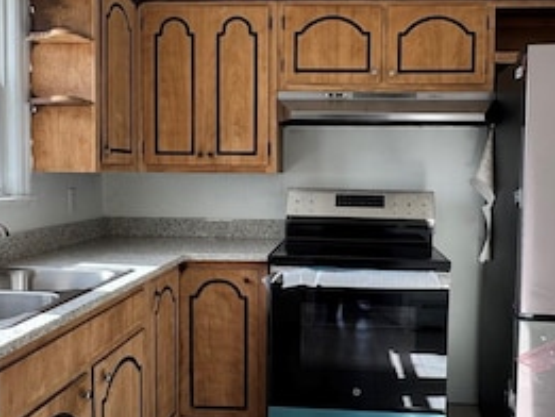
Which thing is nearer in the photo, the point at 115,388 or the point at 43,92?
the point at 115,388

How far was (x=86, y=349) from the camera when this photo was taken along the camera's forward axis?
67.1 inches

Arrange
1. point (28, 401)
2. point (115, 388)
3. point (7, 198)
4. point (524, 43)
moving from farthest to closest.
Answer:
point (524, 43), point (7, 198), point (115, 388), point (28, 401)

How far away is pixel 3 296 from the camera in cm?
187

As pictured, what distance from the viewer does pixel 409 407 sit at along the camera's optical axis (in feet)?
7.79

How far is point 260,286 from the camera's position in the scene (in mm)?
2596

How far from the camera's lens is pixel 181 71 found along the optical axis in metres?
2.85

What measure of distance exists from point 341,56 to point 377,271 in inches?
42.5

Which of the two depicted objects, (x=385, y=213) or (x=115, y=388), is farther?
(x=385, y=213)

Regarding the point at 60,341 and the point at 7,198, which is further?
the point at 7,198

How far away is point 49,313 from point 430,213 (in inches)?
74.0

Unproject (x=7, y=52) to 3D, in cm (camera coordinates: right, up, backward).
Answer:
(-109, 64, -240)

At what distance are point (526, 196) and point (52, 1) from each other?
2.11 meters

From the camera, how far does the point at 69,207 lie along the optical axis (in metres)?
2.85

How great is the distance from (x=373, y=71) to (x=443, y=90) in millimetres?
353

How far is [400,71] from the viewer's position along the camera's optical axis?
8.93 feet

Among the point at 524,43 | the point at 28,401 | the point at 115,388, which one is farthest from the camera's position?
the point at 524,43

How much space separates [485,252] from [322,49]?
4.19 feet

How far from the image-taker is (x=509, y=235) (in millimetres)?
2395

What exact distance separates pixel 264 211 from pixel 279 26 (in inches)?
38.6

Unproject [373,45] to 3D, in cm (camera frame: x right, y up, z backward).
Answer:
(48, 80, -273)

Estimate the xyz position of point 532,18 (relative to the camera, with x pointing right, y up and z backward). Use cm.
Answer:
(132, 98, -283)

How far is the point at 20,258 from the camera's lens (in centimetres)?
238
